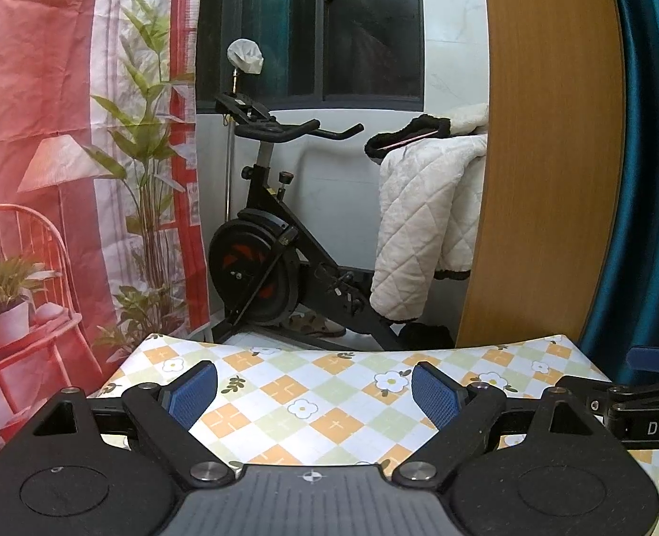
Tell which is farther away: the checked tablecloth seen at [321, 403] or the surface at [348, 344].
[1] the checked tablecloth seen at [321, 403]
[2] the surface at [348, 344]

[2] the surface at [348, 344]

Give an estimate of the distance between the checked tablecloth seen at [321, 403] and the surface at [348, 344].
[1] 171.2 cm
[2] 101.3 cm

[2] 101.3 cm

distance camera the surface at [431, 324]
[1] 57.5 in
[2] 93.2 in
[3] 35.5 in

[1] 57.5 in

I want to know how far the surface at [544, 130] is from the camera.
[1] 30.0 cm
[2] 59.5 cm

[2] 59.5 cm

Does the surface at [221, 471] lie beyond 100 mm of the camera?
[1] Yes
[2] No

[2] No

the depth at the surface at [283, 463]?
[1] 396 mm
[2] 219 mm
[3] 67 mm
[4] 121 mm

[1] 396 mm

